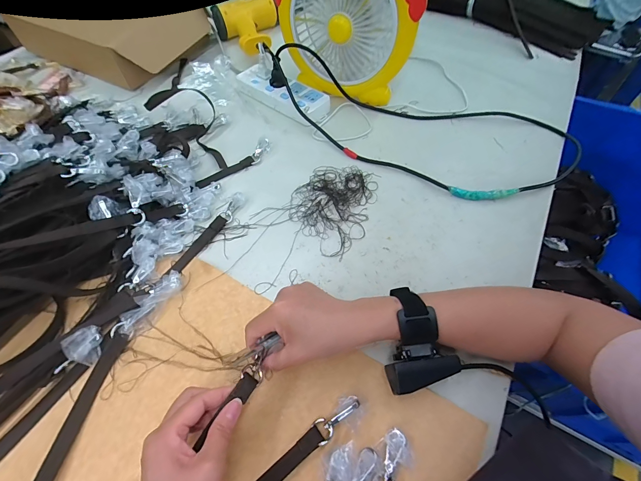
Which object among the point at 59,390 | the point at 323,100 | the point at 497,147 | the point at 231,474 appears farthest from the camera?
the point at 323,100

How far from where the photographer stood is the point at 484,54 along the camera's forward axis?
0.73m

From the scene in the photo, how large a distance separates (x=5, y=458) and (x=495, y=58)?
41.46 inches

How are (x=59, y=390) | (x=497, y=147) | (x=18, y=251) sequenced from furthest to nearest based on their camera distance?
(x=497, y=147) → (x=18, y=251) → (x=59, y=390)

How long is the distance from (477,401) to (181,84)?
0.77m

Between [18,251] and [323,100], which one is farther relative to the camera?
[323,100]

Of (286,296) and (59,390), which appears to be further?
(59,390)

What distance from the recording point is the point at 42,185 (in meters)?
0.39

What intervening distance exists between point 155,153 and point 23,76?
48.3cm

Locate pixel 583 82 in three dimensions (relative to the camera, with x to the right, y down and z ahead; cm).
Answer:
(134.6, -80.8, 155.2)

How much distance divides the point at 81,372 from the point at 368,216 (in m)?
0.40

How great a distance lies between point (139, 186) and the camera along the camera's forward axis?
0.41m

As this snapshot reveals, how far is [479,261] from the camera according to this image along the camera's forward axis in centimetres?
40.3

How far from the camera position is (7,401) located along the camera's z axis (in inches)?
12.96

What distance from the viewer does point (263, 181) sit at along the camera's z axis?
49.9cm

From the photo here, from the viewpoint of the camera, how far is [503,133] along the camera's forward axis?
52.2 centimetres

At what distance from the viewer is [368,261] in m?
0.41

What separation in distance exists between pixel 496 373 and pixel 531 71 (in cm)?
68.0

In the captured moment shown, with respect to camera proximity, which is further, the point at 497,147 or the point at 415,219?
the point at 497,147

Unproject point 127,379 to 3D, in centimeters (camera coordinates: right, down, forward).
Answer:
(-21.3, 15.4, 33.6)

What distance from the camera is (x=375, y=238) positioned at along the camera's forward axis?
1.400ft

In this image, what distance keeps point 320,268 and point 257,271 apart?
8.4 cm

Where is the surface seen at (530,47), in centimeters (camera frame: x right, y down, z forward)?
(46.4, -42.6, 67.0)
